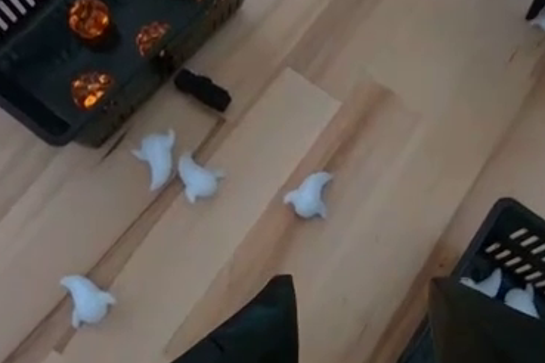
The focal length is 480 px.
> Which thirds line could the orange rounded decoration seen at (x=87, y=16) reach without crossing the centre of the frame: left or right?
left
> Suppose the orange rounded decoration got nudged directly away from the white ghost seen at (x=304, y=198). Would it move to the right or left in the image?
left
